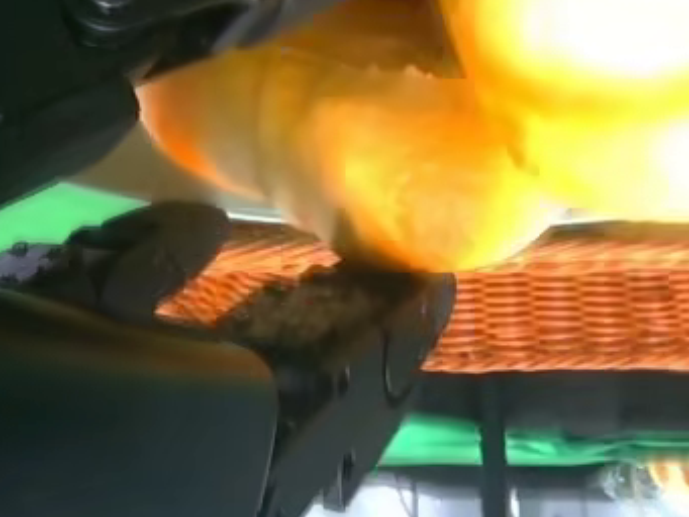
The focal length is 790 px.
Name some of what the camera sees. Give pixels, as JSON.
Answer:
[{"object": "smaller bread", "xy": [340, 156]}]

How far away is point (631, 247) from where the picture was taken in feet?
0.791

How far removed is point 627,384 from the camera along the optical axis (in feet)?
2.689

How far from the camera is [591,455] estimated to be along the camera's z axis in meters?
0.877

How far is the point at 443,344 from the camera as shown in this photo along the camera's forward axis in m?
0.414

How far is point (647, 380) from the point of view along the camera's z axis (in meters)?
0.816
